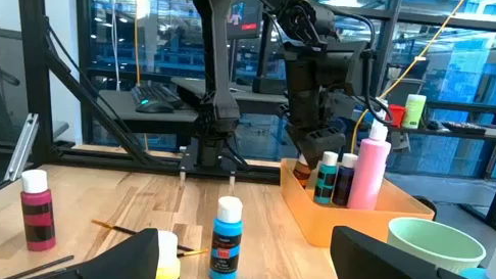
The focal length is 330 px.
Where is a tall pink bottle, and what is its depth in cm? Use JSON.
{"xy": [375, 147], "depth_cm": 57.4}
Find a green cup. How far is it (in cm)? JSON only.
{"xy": [423, 237], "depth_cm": 35.1}
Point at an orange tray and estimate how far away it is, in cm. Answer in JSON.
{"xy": [318, 218], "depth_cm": 47.3}
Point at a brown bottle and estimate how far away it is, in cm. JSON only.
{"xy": [302, 171], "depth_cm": 63.5}
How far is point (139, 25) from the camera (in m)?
3.13
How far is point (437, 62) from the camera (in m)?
3.42
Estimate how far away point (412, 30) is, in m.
3.41
